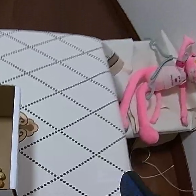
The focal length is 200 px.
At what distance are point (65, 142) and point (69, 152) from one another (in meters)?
0.016

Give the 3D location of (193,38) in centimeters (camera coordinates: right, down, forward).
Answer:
(40.8, -23.9, 75.5)

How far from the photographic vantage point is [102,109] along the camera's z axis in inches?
13.03

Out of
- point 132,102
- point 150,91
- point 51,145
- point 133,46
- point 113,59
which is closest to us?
point 51,145

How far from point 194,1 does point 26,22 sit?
917 mm

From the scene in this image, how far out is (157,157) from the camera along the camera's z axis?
835mm

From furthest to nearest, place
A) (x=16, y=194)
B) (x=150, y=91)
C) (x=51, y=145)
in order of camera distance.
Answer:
(x=150, y=91) > (x=51, y=145) > (x=16, y=194)

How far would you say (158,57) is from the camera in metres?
0.847

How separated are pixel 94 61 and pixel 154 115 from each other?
386mm

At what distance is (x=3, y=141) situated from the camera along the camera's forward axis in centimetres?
24.6

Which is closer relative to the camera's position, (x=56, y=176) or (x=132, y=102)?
(x=56, y=176)

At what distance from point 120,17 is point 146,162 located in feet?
3.338

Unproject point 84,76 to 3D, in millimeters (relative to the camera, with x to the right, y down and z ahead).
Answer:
(-23, -37, 361)

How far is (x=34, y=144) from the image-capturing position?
0.863ft

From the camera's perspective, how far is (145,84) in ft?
2.472

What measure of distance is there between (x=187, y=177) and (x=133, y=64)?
51.3 centimetres

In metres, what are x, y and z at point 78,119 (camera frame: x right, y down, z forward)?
(-0.029, 0.032, 0.307)

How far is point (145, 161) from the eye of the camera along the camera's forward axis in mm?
809

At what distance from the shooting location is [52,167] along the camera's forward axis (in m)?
0.252

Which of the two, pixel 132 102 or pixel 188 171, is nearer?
pixel 132 102

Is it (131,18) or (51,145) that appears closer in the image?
(51,145)

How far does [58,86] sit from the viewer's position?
332mm

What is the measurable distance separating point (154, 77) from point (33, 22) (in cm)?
79.4
